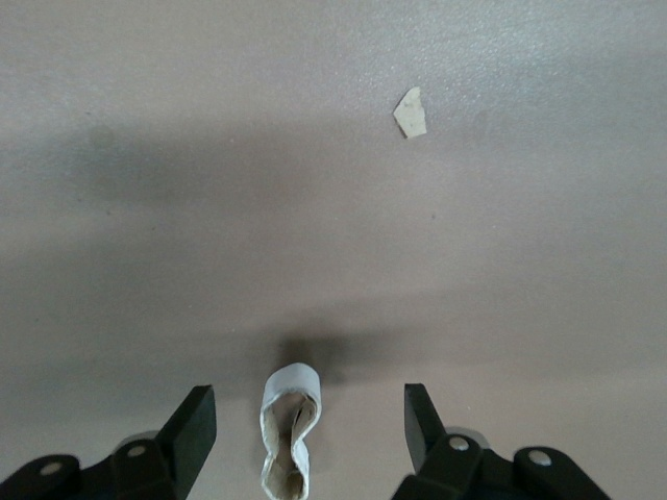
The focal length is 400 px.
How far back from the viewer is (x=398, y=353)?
0.19 metres

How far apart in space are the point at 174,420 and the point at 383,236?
10.4 centimetres

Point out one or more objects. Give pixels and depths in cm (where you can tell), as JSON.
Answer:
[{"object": "beige rubber band", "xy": [290, 427]}, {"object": "small pale scrap", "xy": [411, 111], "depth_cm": 15.6}]

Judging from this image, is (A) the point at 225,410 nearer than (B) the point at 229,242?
No

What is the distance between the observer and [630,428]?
8.41 inches

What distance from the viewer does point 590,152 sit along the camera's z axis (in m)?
0.17

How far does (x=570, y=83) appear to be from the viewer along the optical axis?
0.509ft

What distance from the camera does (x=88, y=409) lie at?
0.20 metres

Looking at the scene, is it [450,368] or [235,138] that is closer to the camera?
[235,138]

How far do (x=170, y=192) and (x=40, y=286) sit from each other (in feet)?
0.24

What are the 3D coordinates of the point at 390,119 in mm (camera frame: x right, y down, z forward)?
(21, -52, 157)

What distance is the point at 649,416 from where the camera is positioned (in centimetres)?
21.1

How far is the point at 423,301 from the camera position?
185mm

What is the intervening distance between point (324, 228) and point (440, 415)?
116 millimetres

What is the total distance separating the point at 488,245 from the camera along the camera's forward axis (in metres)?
0.18

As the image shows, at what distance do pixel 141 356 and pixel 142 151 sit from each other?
0.09 metres

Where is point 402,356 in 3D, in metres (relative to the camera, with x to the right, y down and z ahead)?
(0.032, 0.051, 0.194)

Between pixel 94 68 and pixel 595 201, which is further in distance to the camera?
pixel 595 201
